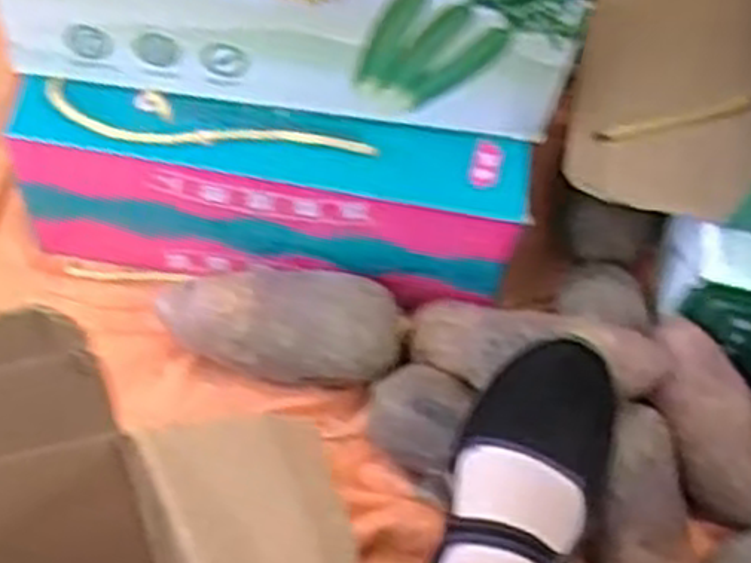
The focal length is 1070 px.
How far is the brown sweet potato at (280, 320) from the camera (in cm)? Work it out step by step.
Endpoints: (161, 322), (404, 330)
True size ≈ 16.6 cm
Size in pixels = √((404 - 161)² + (330 - 322)²) = 243 px
Depth = focal length × true size / size in pixels = 1070 × 16.6 / 243 = 73.1 cm
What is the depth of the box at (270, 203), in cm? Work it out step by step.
Endpoints: (9, 157), (524, 227)
True size ≈ 36.0 cm
Size in pixels = √((524 - 9)² + (227 - 157)²) = 520 px
Depth = focal length × true size / size in pixels = 1070 × 36.0 / 520 = 74.1 cm
